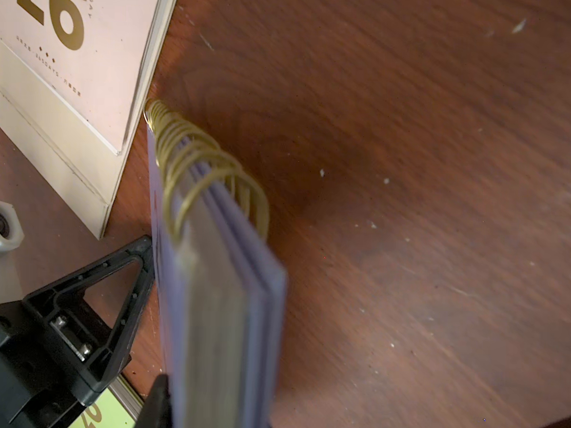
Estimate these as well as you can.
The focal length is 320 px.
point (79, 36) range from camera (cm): 16.0
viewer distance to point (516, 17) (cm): 10.5
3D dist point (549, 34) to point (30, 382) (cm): 22.8
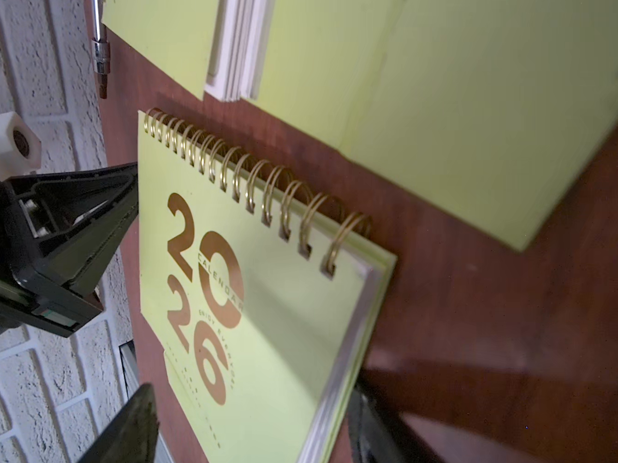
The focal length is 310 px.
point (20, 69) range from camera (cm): 27.2
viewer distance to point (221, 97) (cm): 9.9
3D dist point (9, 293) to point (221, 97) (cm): 14.8
